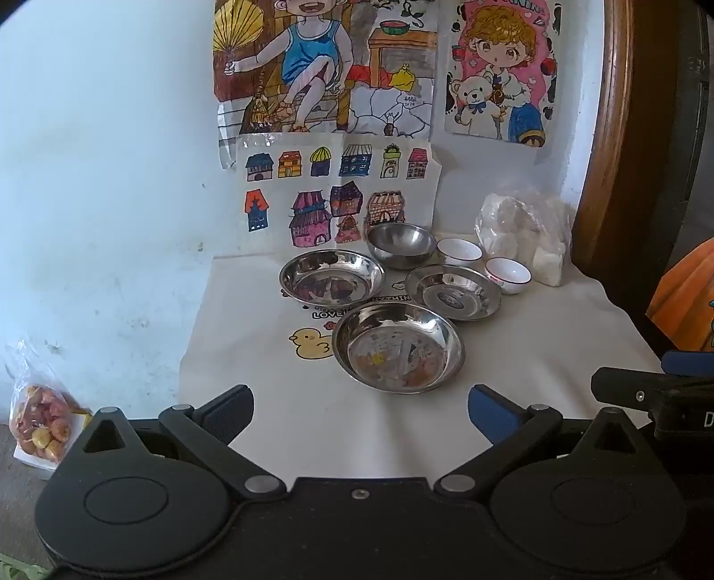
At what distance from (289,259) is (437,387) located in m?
0.381

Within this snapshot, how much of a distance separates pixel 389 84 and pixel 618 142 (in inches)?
18.91

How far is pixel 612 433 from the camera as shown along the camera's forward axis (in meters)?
0.070

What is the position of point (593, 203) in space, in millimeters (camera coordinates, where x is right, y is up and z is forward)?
(515, 224, 577)

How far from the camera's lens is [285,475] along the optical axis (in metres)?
0.294

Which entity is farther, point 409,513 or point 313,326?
point 313,326

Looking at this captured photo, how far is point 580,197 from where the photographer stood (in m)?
0.613

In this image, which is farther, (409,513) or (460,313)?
(460,313)

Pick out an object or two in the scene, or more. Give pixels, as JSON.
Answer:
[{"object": "deep steel bowl", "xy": [400, 245]}]

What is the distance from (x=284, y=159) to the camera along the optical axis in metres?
0.529

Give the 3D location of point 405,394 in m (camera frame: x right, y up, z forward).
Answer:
(0.053, -0.106, 0.383)

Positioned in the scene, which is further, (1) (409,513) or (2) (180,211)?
(2) (180,211)

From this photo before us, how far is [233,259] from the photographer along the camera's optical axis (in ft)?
1.996

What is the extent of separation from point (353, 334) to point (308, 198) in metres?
0.284

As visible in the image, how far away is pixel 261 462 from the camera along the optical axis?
304mm

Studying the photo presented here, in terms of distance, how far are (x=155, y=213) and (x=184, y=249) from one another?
95 mm

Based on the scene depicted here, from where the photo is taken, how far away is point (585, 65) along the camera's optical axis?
0.466 m

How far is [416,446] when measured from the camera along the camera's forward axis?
1.075ft
